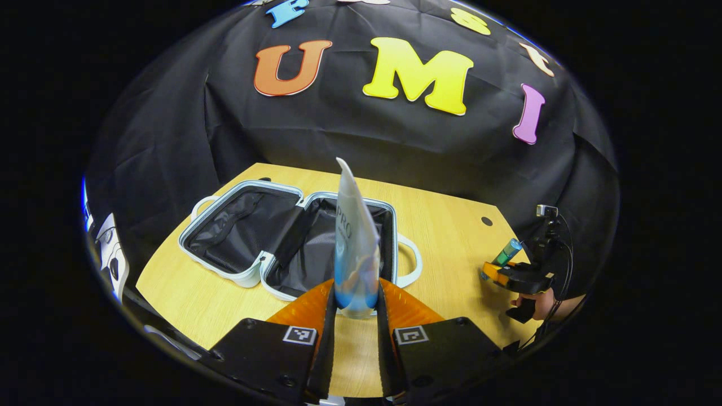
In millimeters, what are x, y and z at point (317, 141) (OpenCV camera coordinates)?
(-153, -266, 603)

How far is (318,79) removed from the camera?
452mm

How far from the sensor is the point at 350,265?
98 millimetres

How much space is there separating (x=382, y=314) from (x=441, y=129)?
0.62 meters

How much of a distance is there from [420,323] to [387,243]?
0.30 metres

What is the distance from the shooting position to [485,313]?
0.26m

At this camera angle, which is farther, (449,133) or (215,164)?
(215,164)

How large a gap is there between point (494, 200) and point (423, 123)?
0.52 meters

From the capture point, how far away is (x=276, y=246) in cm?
28.5

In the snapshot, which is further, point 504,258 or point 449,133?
point 449,133

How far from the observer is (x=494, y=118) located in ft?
1.42

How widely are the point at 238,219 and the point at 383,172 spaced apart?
0.52 meters

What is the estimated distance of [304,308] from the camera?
0.09 metres

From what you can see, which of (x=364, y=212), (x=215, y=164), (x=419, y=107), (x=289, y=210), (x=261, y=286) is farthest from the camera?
(x=215, y=164)

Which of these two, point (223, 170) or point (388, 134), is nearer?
point (388, 134)

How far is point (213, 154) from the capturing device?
0.59 m

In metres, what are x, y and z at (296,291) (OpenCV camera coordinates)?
(-0.106, 0.165, 0.255)

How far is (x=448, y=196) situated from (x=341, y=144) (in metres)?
0.48

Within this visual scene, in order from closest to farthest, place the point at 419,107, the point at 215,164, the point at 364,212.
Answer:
the point at 364,212
the point at 419,107
the point at 215,164

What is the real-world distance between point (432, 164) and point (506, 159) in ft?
1.10

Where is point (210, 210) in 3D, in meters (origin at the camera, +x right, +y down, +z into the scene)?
(-0.359, 0.014, 0.318)

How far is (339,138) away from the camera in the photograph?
591 millimetres

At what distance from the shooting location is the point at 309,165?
67.4 cm
